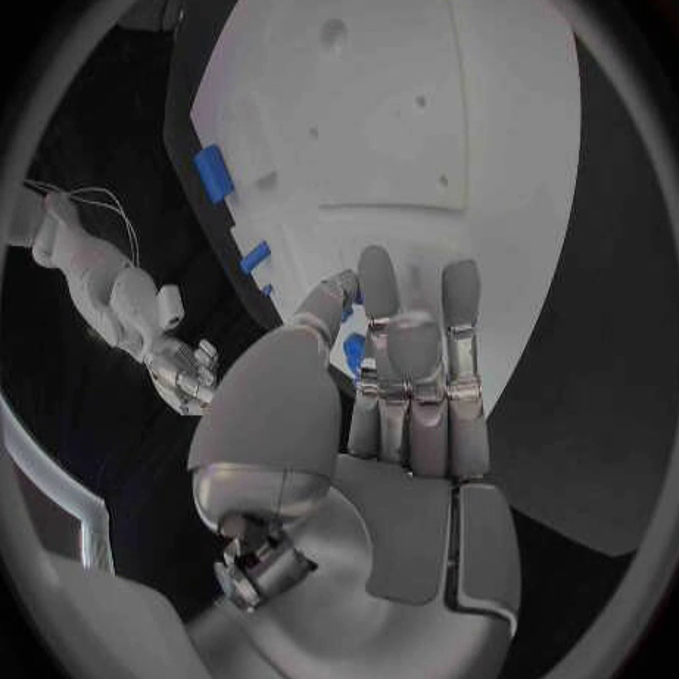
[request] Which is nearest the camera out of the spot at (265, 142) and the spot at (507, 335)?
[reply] the spot at (507, 335)
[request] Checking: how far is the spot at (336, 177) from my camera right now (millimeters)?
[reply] 114 mm
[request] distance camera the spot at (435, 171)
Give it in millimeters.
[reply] 77 mm
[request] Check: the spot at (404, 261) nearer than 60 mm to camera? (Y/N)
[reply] N
